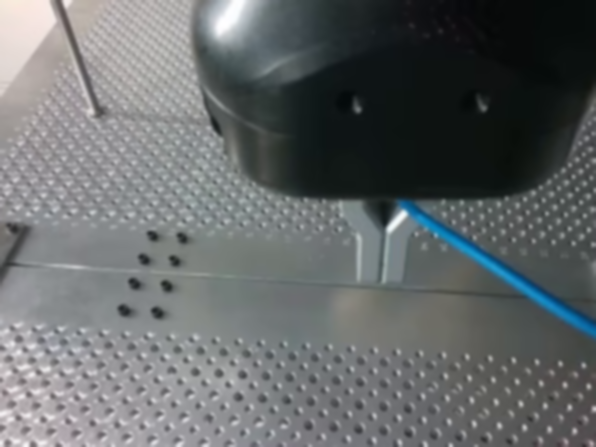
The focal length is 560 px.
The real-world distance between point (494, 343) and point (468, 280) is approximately 0.071 m.
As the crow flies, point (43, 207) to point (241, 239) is 0.215 m.
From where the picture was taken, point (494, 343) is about 0.490 m away.
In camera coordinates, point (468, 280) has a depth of 0.536 m.
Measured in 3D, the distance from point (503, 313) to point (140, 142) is 0.452 m.
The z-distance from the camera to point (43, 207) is 0.621 m.
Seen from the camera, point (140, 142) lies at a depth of 0.688 m.
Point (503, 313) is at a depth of 0.510 m.
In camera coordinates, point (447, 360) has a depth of 0.480 m.
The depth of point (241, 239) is 0.582 m.
